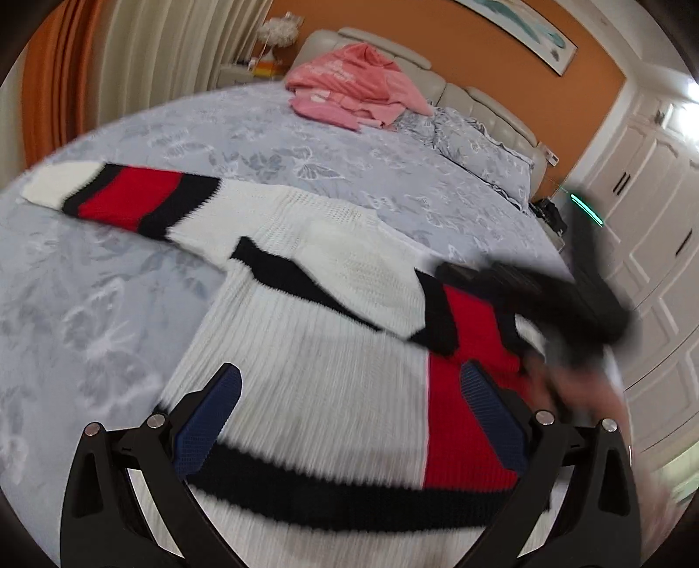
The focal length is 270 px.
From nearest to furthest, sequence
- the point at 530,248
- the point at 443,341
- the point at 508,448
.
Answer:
the point at 508,448
the point at 443,341
the point at 530,248

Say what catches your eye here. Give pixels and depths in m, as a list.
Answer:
- sweater (315,385): 0.211 m
- bed (306,162): 0.483 m

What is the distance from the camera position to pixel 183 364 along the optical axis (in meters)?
0.17

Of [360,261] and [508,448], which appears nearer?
[508,448]

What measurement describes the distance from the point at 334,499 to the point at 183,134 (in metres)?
0.60

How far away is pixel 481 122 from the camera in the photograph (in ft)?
4.25

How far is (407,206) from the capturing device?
52.4cm

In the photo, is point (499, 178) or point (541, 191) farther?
point (541, 191)

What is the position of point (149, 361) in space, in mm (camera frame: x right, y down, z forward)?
(-153, 59, 159)

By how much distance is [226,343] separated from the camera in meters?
0.20

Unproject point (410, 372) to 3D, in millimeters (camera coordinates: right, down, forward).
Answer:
(61, 88, 253)

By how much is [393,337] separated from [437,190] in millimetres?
573

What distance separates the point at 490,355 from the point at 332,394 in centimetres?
21.1

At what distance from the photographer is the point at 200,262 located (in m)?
0.24

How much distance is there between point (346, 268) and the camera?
321 millimetres

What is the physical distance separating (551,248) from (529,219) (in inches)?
9.52

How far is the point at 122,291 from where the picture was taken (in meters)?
0.18

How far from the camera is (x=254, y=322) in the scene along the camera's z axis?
0.23 meters
